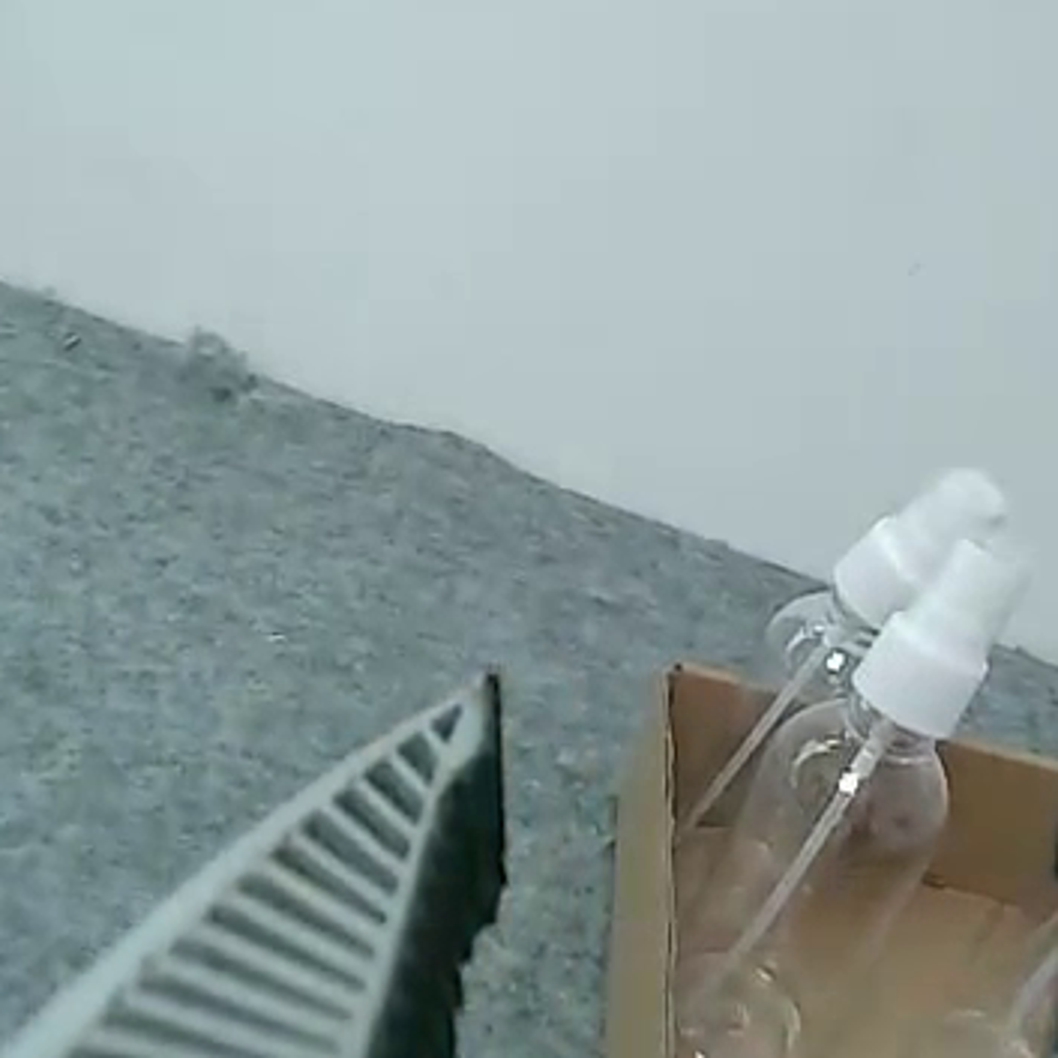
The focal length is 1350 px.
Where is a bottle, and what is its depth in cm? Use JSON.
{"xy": [846, 804], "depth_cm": 28.5}
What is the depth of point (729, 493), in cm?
52.6
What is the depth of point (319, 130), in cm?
48.4
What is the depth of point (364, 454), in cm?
50.2
